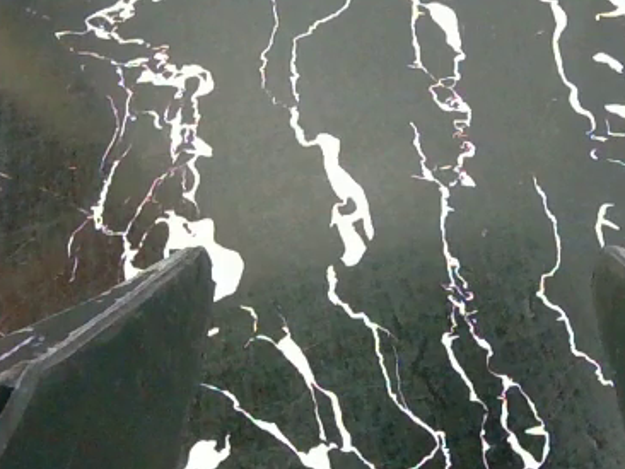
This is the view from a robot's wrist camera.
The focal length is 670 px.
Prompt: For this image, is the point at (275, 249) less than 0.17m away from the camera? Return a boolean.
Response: False

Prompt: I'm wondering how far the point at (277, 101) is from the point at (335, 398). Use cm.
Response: 11.2cm

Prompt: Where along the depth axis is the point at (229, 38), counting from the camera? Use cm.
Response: 27.1cm

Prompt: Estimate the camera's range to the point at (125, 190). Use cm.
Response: 25.0cm

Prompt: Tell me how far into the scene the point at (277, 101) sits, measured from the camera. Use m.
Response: 0.254m

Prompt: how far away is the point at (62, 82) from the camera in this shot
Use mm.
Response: 277mm

